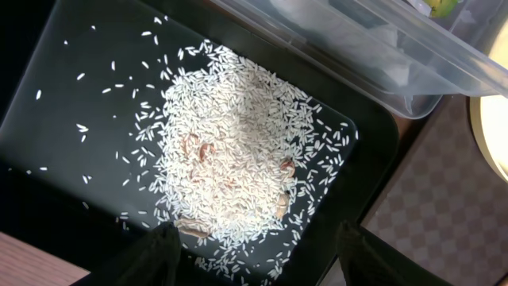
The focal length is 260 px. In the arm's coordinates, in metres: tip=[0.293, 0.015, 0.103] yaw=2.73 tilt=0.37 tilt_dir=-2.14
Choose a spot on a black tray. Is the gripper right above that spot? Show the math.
Black tray: pixel (79, 183)
Where the gripper would land: (246, 174)
Error right in the picture ~ -0.131 m
Error up in the picture ~ -0.008 m
Picture right, in the arm's axes = (cos(yaw), sin(yaw)) = (cos(2.73), sin(2.73)) = (-0.916, 0.400)
Picture up, in the arm's axes = (-sin(yaw), cos(yaw)) = (-0.400, -0.916)
Move = error right * picture right + error up * picture up = -0.131 * (-0.916, 0.400) + (-0.008) * (-0.400, -0.916) = (0.123, -0.045) m
Target = tip + move = (0.293, 0.015) + (0.123, -0.045) = (0.416, -0.030) m
Distance to move = sqrt(0.123**2 + (-0.045)**2) = 0.131 m
Lined up (within 0.02 m)? 0.131 >= 0.02, so no
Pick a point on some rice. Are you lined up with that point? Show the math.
Rice: pixel (231, 151)
Where the gripper would land: (246, 174)
Error right in the picture ~ -0.012 m
Error up in the picture ~ 0.018 m
Picture right, in the arm's axes = (cos(yaw), sin(yaw)) = (cos(2.73), sin(2.73)) = (-0.916, 0.400)
Picture up, in the arm's axes = (-sin(yaw), cos(yaw)) = (-0.400, -0.916)
Move = error right * picture right + error up * picture up = -0.012 * (-0.916, 0.400) + 0.018 * (-0.400, -0.916) = (0.004, -0.021) m
Target = tip + move = (0.293, 0.015) + (0.004, -0.021) = (0.297, -0.006) m
Distance to move = sqrt(0.004**2 + (-0.021)**2) = 0.021 m
Lined up (within 0.02 m)? 0.021 >= 0.02, so no
